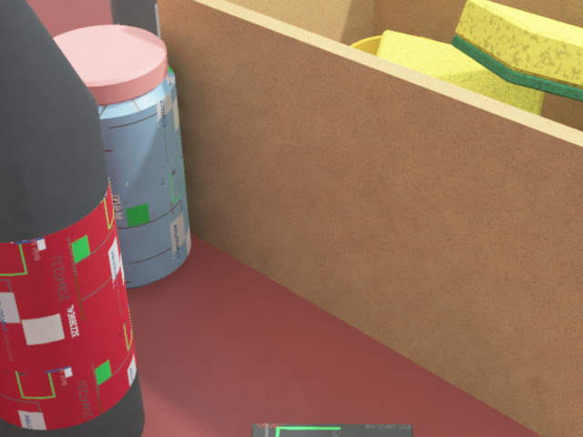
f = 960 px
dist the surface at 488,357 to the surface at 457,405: 35 mm
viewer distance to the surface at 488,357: 495 mm
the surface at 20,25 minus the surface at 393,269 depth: -154 mm
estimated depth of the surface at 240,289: 592 mm
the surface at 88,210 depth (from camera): 399 mm
